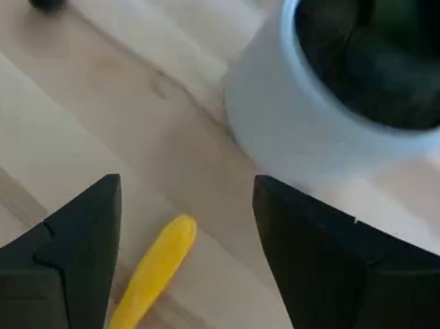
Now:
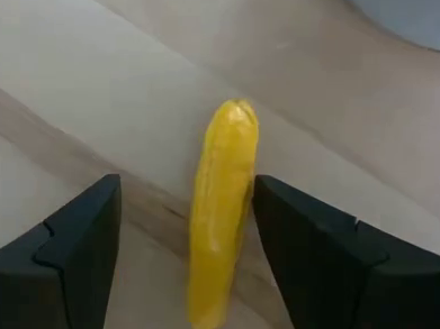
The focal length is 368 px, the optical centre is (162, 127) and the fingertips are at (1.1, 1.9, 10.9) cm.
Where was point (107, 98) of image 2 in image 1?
[75, 185]
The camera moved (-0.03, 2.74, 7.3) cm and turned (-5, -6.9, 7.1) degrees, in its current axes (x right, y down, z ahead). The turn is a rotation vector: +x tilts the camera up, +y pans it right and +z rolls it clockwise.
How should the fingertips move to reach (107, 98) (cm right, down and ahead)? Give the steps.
In image 1: (75, 185)
Lens distortion: small
With the camera's turn undone = (75, 185) rotated by (5, 6.9, -7.1) degrees = (127, 159)
Parallax in y = 159 - 98 = 61 px
Pixels from centre = 159 - 127 = 32 px
Depth = (focal length * move down - pixels from centre * move ahead) / parallax = (368 * 2.74 - 32 * 7.3) / 61 = (1008.32 - 233.6) / 61 = 774.72 / 61 = 12.7 cm
Right of the camera = (x - centre x) * depth / focal length = (107 - 162) * 12.7 / 368 = -1.9 cm
Down from the camera = (y - centre y) * depth / focal length = (98 - 127) * 12.7 / 368 = -1.0 cm
Offset = (right, down, depth) - fingertips = (-1.9, -1.0, 12.7) - (1.1, 1.9, 10.9) = (-3.0, -2.9, 1.8) cm
Between the fingers? no
